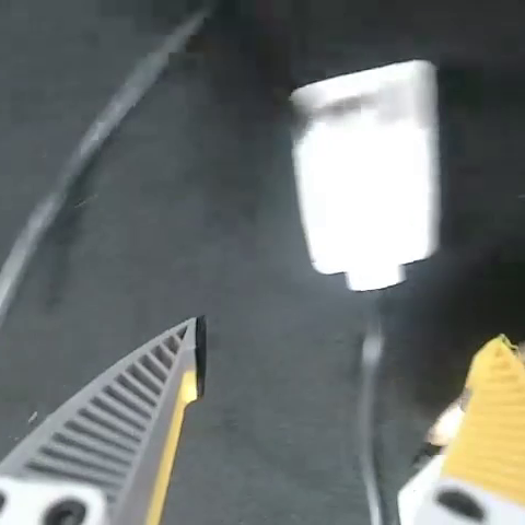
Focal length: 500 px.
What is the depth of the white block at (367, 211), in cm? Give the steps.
True size: about 6.3 cm
Opposite edges: (364, 71), (369, 290)
Size in the image = sqrt((369 - 364)^2 + (290 - 71)^2) = 219 px
Distance = focal length * true size / size in the image = 500 * 6.3 / 219 = 14.4 cm
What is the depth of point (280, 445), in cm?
18.1
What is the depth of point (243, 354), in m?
0.17
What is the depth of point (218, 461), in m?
0.19
